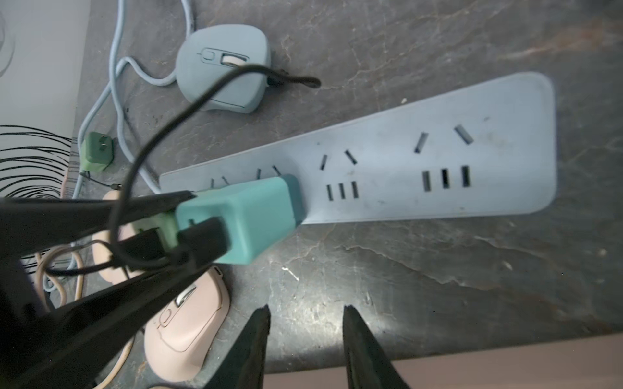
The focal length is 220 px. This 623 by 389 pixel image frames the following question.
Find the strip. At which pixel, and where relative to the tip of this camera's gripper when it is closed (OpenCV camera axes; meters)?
[438,151], offset (0.049, -0.065, -0.014)

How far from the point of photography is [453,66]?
110mm

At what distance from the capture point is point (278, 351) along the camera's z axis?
153 mm

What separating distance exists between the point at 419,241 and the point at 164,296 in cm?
11.9

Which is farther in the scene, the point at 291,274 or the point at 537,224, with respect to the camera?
the point at 291,274

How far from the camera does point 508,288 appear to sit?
3.70 inches

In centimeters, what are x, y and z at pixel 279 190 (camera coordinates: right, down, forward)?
(-1.2, -0.1, 9.9)

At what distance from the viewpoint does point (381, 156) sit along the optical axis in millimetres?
92

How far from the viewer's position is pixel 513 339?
9.2 centimetres

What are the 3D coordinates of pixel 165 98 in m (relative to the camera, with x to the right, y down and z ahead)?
(-0.166, -0.105, 0.259)

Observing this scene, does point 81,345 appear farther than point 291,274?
No

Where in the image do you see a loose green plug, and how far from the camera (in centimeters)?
(97,151), 31.3 centimeters

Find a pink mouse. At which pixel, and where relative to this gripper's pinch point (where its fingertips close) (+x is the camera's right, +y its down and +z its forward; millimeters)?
[188,323], offset (-87, 39, 66)

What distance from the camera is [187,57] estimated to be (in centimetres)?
17.2

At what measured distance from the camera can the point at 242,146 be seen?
0.18 meters

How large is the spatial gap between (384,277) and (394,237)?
0.02 meters

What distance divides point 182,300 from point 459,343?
0.583ft

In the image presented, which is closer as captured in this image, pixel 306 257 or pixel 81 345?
pixel 81 345

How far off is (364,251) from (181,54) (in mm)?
202

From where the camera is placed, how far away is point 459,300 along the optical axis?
4.03 inches
